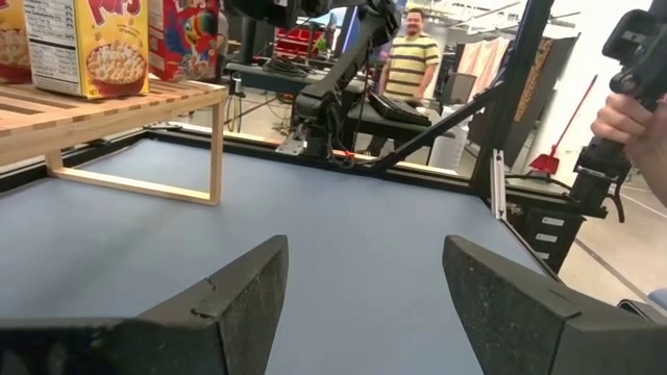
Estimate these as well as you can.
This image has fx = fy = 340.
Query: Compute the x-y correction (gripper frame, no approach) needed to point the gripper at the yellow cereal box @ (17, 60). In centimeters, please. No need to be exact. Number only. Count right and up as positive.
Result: [-25, 6]
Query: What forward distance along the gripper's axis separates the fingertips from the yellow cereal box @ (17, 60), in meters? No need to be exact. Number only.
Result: 0.17
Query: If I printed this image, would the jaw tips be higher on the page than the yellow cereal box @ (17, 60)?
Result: no
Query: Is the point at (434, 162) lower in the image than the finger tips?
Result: no
